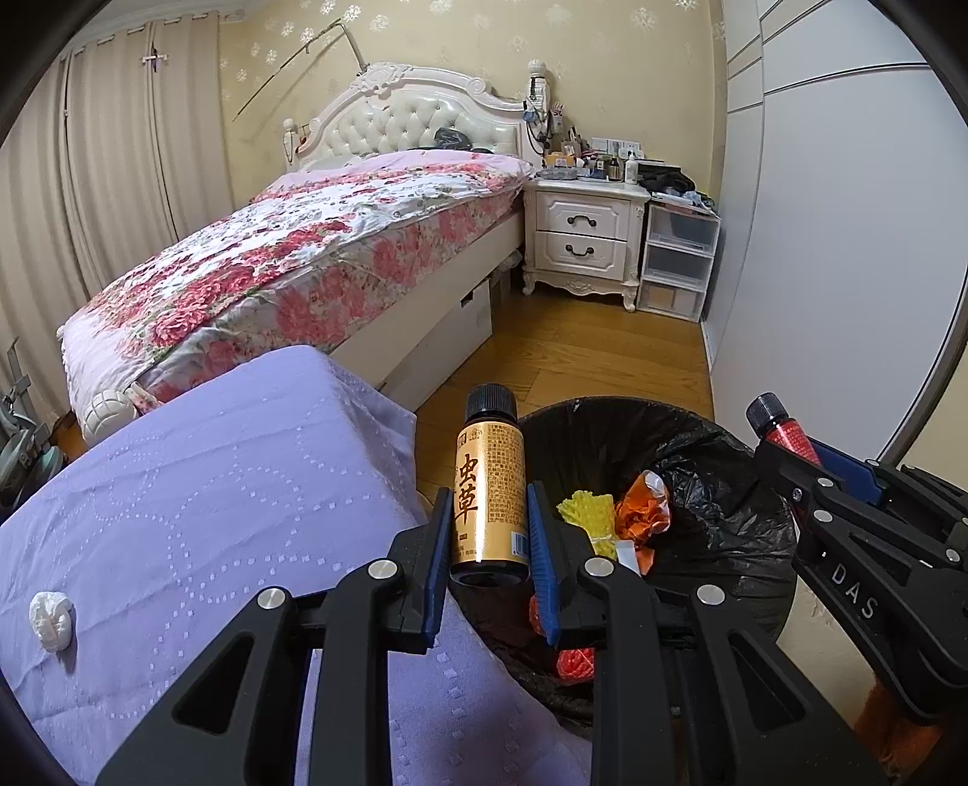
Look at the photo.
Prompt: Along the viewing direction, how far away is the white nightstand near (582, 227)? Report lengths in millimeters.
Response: about 1423 millimeters

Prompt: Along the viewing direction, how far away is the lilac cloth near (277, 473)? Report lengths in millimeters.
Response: about 189 millimeters

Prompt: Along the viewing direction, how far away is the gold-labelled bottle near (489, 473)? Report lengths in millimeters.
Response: about 112 millimeters

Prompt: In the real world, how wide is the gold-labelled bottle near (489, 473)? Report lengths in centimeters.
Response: about 2.2 centimeters

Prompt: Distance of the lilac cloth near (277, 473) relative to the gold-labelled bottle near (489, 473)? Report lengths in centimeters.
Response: about 14.7 centimeters

